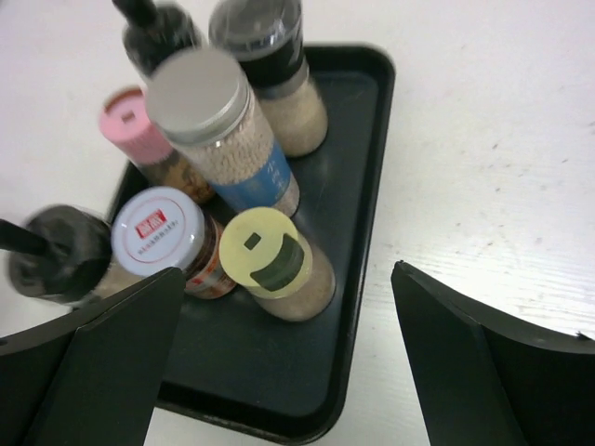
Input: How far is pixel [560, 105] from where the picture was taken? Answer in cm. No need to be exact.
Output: Approx. 31 cm.
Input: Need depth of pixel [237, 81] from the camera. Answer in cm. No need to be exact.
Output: Approx. 19 cm.
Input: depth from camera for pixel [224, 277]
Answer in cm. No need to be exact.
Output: Approx. 28 cm.
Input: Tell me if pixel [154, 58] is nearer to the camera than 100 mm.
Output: No.
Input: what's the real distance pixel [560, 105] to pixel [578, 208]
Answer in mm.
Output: Approx. 95 mm.
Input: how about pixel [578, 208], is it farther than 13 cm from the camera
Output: Yes.
